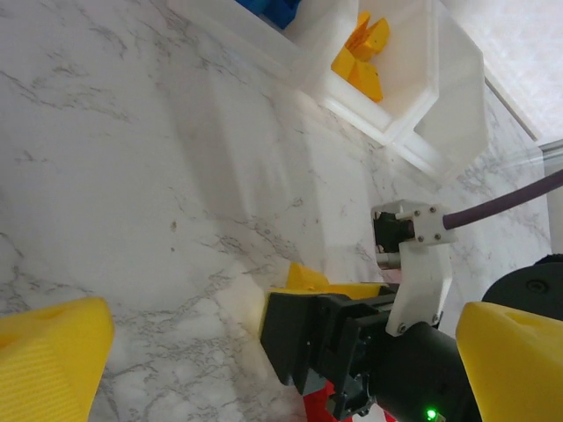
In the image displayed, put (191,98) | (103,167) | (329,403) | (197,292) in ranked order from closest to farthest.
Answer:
1. (329,403)
2. (103,167)
3. (197,292)
4. (191,98)

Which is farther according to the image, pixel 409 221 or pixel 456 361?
pixel 409 221

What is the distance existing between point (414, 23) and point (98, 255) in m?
0.388

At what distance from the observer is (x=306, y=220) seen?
0.314 meters

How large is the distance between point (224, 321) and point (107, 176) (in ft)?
0.417

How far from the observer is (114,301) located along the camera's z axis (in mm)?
208

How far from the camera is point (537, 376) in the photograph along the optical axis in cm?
6.6

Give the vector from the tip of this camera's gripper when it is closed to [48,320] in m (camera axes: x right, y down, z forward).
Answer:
(-0.053, -0.005, -0.018)

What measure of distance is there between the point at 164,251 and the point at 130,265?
0.023 m

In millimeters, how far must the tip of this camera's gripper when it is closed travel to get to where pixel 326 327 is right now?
109

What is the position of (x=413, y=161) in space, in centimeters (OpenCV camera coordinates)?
(15.0, -5.4, 38.7)

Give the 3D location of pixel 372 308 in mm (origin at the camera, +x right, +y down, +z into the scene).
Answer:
(53, 57, 199)

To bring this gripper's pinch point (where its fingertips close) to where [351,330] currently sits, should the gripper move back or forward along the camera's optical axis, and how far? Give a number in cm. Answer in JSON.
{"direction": "forward", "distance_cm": 8.6}

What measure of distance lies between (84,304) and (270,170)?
0.226 m

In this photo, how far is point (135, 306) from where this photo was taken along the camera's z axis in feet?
0.704

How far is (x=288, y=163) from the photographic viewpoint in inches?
12.39

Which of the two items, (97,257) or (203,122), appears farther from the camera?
(203,122)

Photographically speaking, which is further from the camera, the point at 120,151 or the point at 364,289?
the point at 364,289

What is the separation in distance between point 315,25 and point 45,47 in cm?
20.2

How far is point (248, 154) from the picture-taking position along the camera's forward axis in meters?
0.289

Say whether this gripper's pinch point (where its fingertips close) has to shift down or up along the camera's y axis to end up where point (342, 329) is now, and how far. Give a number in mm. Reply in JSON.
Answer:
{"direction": "down", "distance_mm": 36}

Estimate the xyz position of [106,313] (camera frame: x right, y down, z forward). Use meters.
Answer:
(-0.048, 0.029, 0.094)

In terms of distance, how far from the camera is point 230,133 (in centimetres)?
28.2

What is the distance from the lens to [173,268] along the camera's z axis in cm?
23.3

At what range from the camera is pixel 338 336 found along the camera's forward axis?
19.2 cm

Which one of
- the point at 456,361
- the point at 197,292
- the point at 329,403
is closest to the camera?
the point at 456,361

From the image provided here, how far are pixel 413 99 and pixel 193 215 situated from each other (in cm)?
24.5
